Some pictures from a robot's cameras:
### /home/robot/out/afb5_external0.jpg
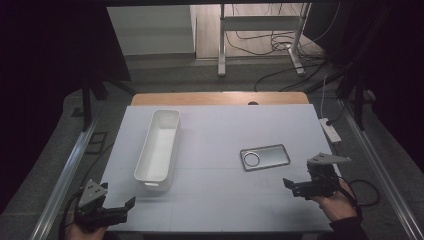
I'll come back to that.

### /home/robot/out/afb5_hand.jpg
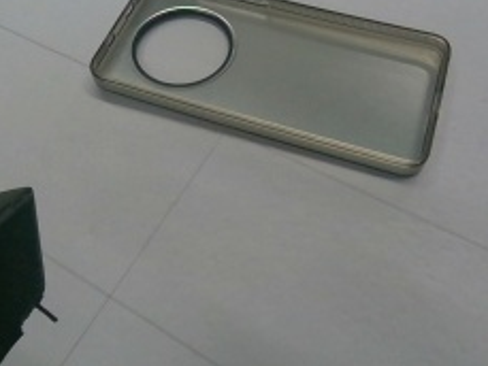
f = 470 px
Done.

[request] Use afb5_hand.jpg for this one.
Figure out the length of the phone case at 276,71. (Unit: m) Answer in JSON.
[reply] {"result_m": 0.175}
